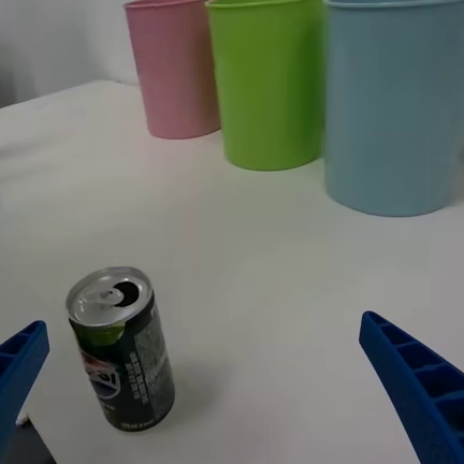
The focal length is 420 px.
Is the breadth of the can seen at (119, 347) smaller than 2cm?
no

Actual length of the can seen at (119, 347), please. Answer in a sentence.
In the real world, the longest dimension of the can seen at (119, 347) is about 11.2cm.

